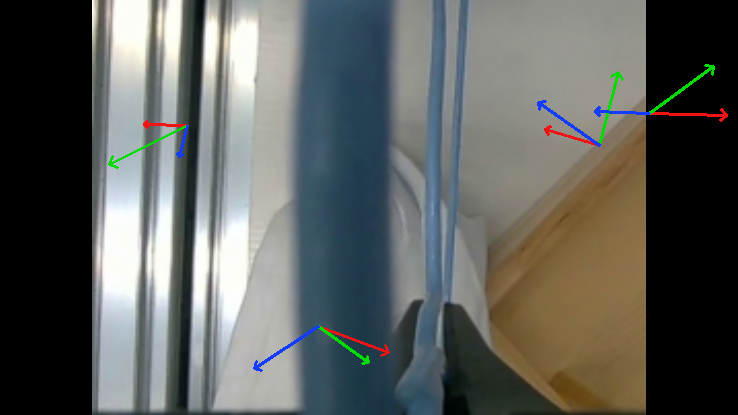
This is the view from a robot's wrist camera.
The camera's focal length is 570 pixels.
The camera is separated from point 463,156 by 15 in.
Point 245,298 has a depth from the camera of 14 in.
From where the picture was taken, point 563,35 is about 15 in away.
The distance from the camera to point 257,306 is 14 in.
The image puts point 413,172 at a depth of 14 in.
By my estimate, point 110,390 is 14 in from the camera.
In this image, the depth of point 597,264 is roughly 15 in.
